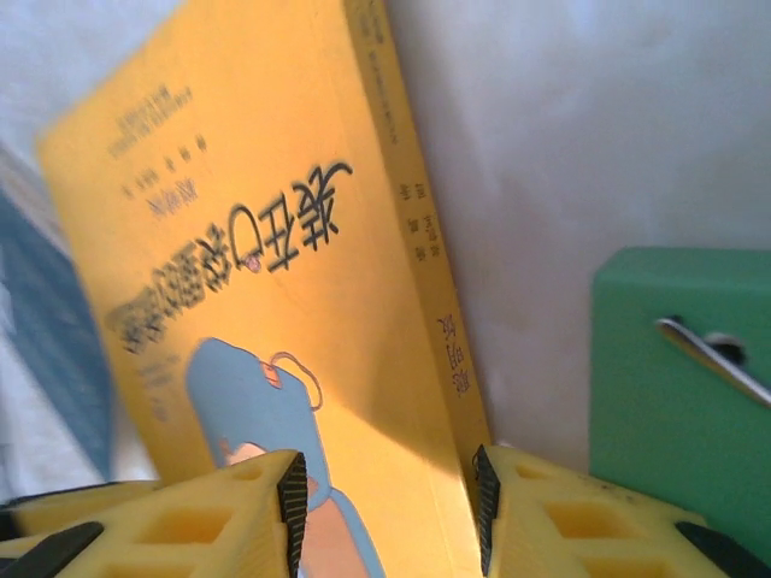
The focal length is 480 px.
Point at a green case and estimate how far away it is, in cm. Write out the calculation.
Location: (678, 434)
Edge pixels: (680, 248), (680, 505)
Apparent size = 505 - 248 = 257 px
True size ≈ 3.8 cm
Distance = focal length × true size / apparent size = 480 × 3.8 / 257 = 7.1 cm
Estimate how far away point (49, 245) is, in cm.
25.6
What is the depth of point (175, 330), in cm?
14.6
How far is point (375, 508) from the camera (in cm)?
11.3
